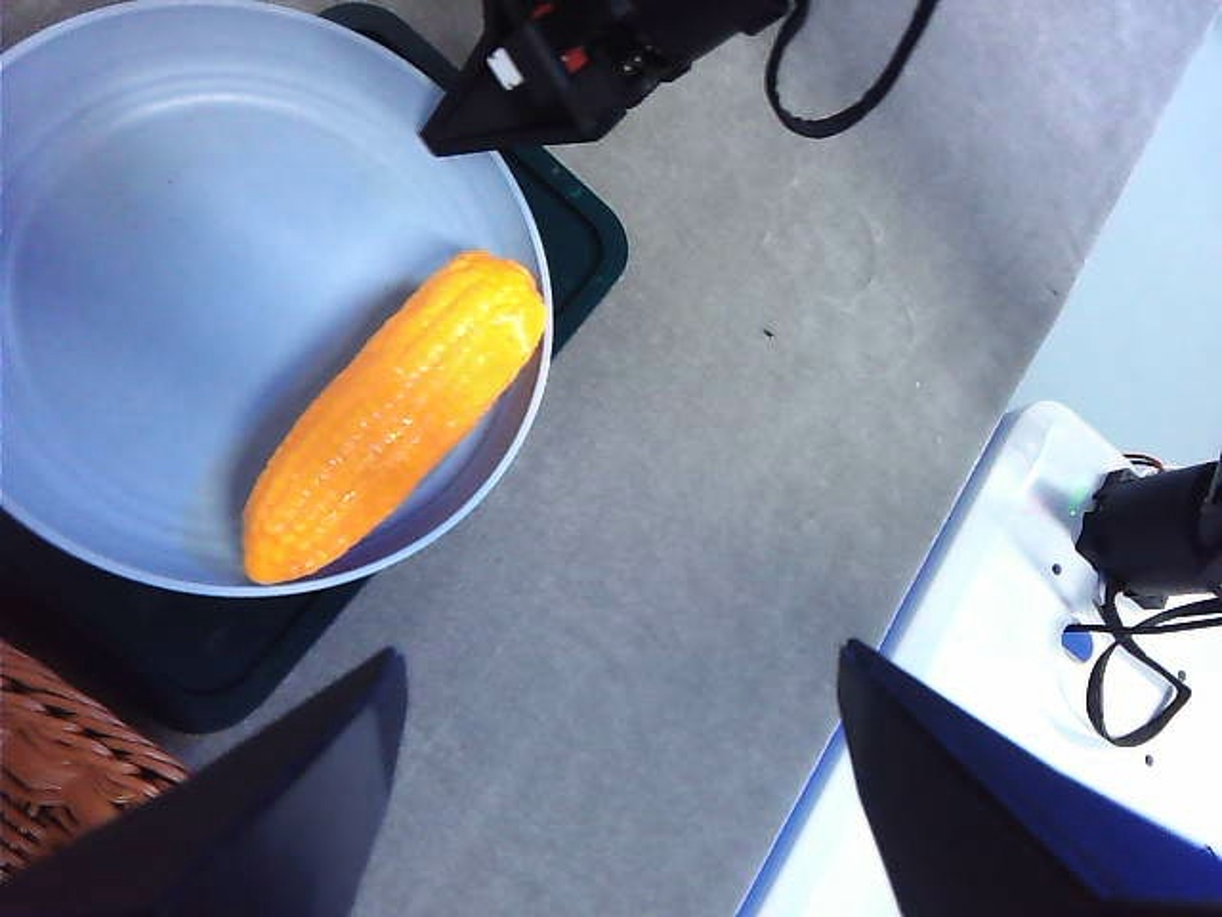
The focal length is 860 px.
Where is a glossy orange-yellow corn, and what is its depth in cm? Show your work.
Pixel: (440, 363)
Edge pixels: (246, 568), (525, 272)
Size in the image = √((525 − 246)² + (568 − 272)²) = 407 px
Actual size ≈ 14.3 cm
Depth = focal length × actual size ÷ size in the image = 860 × 14.3 ÷ 407 = 30.2 cm
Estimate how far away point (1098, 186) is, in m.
0.52
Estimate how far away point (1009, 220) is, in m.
0.49
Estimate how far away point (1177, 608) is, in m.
0.44
